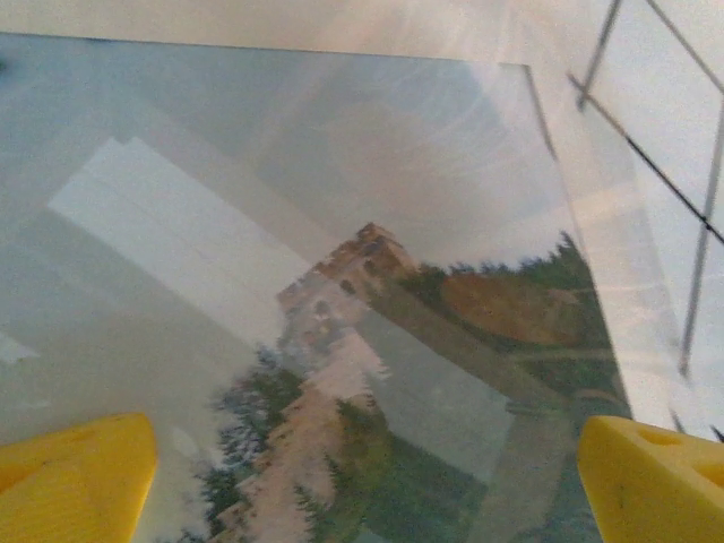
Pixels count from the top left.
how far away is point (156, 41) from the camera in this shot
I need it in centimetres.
That's 11.7 cm.
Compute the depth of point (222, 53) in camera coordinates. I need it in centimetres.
Estimated at 12.4 cm.
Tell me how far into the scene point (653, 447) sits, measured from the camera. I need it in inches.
Looks like 3.0 in.
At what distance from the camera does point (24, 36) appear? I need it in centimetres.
Depth: 10.3 cm.
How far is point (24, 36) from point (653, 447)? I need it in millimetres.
It's about 156 mm.
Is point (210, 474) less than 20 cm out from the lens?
yes
